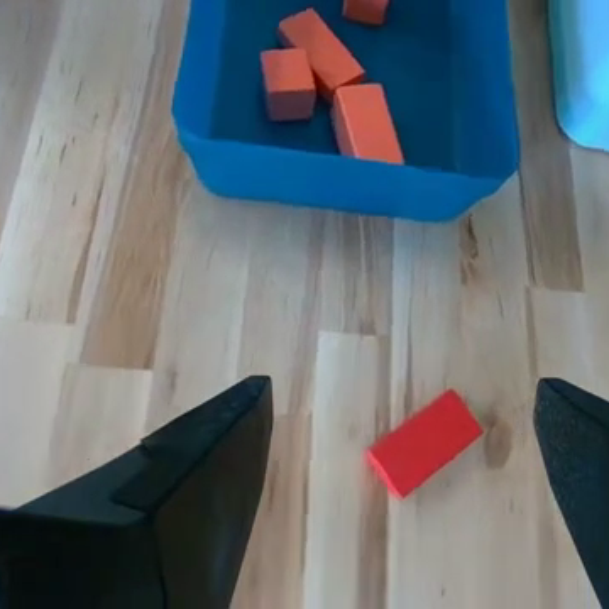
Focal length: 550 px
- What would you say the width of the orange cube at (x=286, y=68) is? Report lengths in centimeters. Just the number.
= 3.0
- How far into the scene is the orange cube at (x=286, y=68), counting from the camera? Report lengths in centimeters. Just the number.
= 33.4
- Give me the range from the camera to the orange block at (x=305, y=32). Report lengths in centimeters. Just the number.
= 36.1
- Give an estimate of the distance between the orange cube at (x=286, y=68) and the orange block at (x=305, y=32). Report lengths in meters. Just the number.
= 0.045
